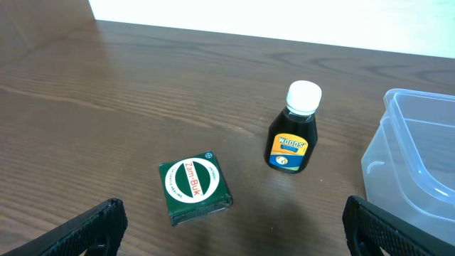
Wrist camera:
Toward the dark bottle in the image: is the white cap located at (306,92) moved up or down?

down

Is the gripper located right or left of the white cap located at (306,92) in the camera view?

left

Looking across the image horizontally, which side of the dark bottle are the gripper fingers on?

left

